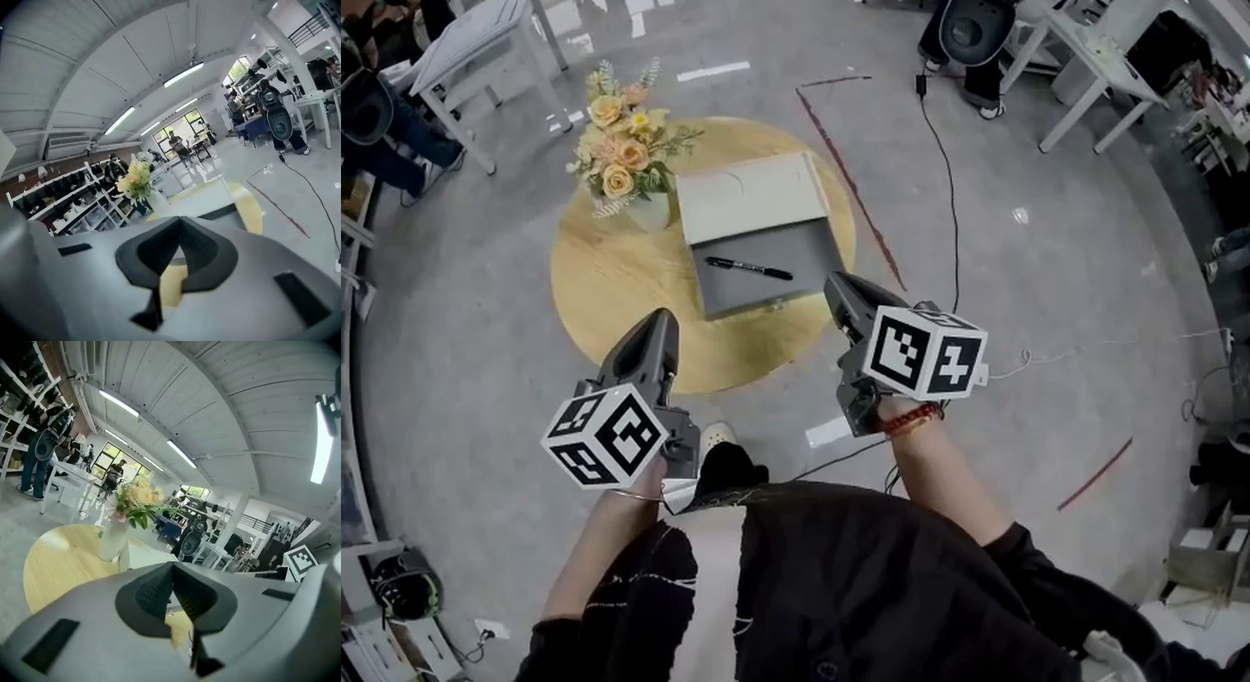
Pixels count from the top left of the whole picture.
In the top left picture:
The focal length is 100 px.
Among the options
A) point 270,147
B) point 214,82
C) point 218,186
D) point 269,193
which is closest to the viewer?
point 218,186

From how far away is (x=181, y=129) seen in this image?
4.560 metres

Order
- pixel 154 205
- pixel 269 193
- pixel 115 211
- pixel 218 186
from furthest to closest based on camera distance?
pixel 115 211, pixel 269 193, pixel 154 205, pixel 218 186

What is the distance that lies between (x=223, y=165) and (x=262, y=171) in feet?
3.629

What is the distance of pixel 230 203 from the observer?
0.235 meters

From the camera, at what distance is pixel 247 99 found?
214.5 cm

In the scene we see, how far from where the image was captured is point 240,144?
8.985ft

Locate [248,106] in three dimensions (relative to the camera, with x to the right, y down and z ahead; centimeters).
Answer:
(236.3, -198.4, 217.9)

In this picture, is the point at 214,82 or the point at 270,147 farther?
the point at 214,82

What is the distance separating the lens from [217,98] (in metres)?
4.013

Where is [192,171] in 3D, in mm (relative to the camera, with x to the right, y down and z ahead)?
(751, 35, 3299)

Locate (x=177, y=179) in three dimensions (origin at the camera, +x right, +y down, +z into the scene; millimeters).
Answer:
(173, 225, 2476)

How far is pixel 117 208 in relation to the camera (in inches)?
96.96

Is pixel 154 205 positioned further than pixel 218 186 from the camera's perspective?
Yes

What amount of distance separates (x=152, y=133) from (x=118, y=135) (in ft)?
5.363

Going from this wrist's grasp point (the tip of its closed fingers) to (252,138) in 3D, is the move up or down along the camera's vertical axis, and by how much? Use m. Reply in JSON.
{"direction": "up", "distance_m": 0.788}

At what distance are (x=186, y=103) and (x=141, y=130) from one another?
252.8cm

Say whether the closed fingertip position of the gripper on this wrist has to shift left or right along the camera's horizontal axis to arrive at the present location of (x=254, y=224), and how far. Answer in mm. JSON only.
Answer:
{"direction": "right", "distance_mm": 210}

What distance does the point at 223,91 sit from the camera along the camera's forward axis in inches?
151.94

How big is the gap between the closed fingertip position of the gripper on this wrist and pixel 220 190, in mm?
249

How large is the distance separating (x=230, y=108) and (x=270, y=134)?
1383 mm

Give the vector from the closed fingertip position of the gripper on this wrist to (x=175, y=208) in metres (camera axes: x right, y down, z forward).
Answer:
(0.016, 0.097, 0.260)

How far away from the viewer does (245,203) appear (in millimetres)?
265

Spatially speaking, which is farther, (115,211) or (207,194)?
(115,211)

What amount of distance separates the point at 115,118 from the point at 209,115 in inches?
163.12

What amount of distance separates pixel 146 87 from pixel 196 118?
283.5 centimetres

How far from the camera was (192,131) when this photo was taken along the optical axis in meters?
4.489
